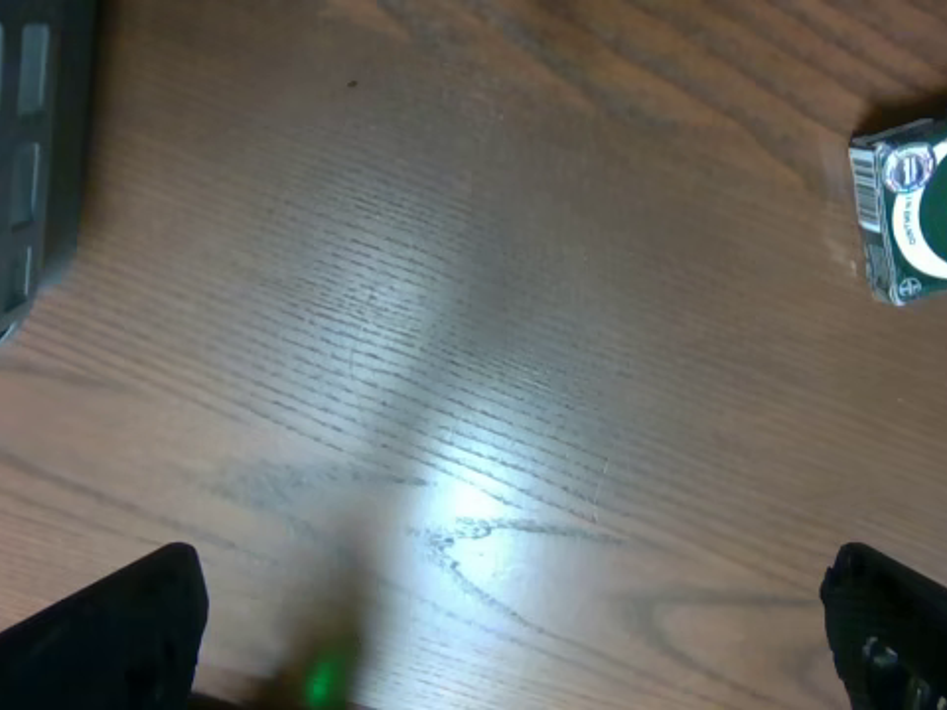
Image-frame vertical shift to point the jaws at the small barcode at (861,156) = Up
lateral correction for the small barcode at (861,156) = Right
TCP to the small barcode at (861,156) along tool axis = 17.4 centimeters
